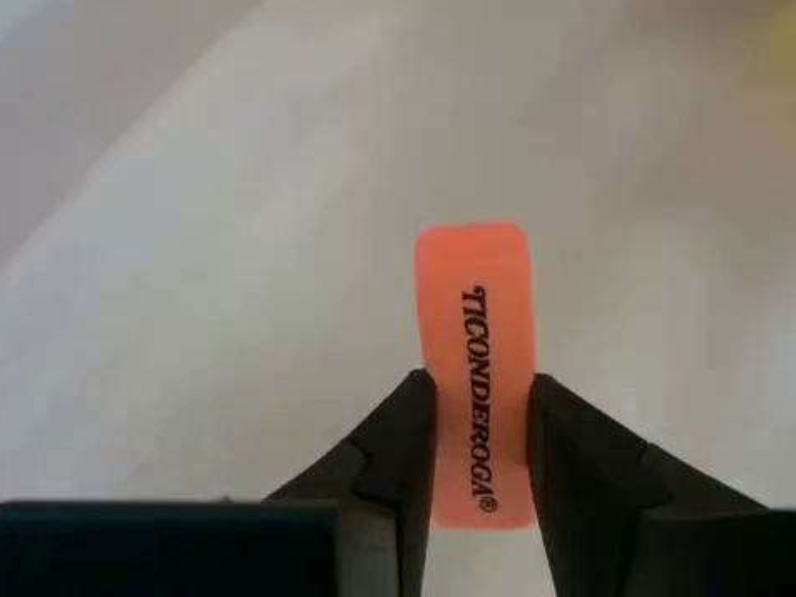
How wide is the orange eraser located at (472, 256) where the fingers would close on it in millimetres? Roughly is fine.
18 millimetres
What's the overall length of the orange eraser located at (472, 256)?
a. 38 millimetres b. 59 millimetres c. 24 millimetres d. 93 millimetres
b.
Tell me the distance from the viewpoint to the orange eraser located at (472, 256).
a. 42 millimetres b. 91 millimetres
b.
